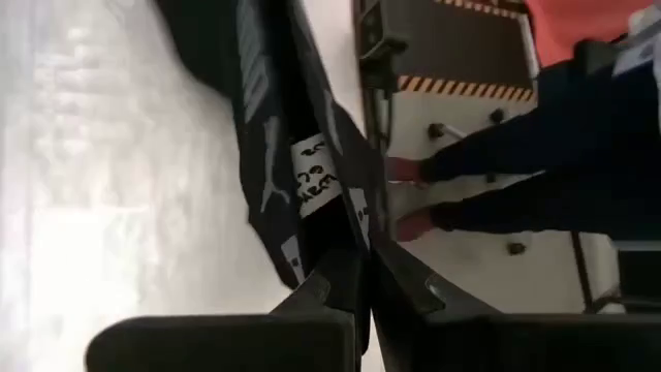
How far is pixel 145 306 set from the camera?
0.788 feet

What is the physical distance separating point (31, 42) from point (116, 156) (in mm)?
100

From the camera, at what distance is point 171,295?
0.817ft

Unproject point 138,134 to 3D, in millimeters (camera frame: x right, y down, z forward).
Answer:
(-151, -42, 258)

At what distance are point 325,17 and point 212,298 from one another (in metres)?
0.283

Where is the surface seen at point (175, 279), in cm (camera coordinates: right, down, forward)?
(-12.0, 6.8, 25.2)

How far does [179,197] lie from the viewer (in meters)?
0.263

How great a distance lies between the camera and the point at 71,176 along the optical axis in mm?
235

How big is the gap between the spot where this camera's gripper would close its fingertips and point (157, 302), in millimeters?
204

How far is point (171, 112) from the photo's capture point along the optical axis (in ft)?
0.893

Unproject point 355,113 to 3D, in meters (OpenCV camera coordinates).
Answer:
(0.022, -0.074, 0.327)

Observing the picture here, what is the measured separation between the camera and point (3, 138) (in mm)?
224

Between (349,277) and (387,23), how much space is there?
0.275 m

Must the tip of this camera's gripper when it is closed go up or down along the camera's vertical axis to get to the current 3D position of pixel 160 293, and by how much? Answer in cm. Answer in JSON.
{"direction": "down", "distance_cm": 5.9}

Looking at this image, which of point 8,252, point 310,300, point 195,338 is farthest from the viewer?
point 8,252

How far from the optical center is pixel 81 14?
259 millimetres

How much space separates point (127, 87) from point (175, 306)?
174 mm

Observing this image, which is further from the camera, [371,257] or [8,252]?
[8,252]

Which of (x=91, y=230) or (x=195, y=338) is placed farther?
(x=91, y=230)

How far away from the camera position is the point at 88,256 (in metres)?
0.231

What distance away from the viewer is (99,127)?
0.815ft

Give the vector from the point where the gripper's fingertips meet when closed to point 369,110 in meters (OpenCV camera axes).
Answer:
(0.025, -0.097, 0.223)

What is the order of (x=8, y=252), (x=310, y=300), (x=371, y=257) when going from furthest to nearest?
(x=8, y=252)
(x=371, y=257)
(x=310, y=300)

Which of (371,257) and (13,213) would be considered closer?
(371,257)

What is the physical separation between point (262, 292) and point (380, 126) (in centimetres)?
19.2

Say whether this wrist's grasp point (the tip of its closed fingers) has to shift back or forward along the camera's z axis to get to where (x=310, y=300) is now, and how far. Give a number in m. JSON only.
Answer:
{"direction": "back", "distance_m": 0.046}

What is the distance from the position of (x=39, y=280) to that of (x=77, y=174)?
7.4 cm
